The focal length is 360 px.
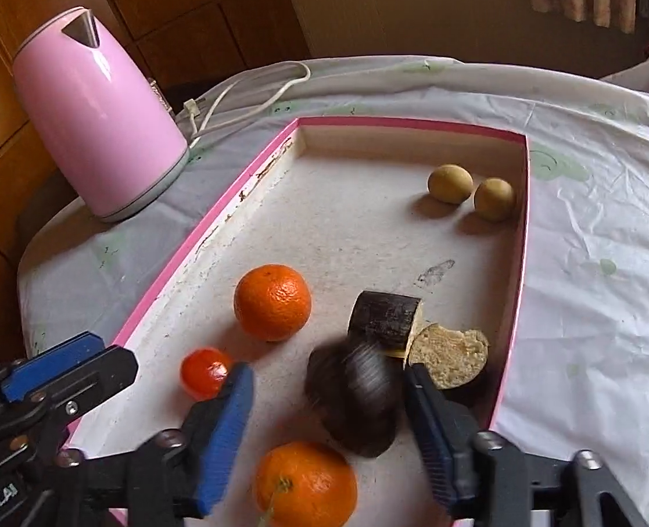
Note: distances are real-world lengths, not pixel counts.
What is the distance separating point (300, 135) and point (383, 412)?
9.70 inches

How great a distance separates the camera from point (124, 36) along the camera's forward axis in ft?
2.849

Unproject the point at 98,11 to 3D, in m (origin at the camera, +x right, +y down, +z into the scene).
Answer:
(-0.724, -0.817, 0.757)

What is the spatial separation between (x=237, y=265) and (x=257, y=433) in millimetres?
114

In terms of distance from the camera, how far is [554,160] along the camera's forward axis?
22.6 centimetres

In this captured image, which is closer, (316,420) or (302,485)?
(302,485)

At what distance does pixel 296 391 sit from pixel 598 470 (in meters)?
0.137

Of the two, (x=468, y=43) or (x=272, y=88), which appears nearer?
(x=272, y=88)

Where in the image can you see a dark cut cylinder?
(384, 321)

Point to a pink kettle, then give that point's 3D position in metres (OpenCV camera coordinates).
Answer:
(97, 132), at (-0.230, -0.135, 0.292)

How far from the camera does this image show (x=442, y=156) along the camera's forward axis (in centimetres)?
24.6

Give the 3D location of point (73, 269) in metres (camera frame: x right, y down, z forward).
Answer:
(-0.278, 0.004, 0.326)

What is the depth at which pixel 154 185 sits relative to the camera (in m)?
0.348

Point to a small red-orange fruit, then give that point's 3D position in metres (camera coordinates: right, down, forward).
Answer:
[205,373], at (-0.057, 0.052, 0.158)

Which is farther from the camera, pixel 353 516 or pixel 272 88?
pixel 272 88

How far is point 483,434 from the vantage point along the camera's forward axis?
0.073 m

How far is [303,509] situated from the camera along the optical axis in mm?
100

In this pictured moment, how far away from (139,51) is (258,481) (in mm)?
1300

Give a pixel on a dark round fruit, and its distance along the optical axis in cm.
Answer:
(353, 393), 11.6 cm

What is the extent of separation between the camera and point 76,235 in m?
0.382

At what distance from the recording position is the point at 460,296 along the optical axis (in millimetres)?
176
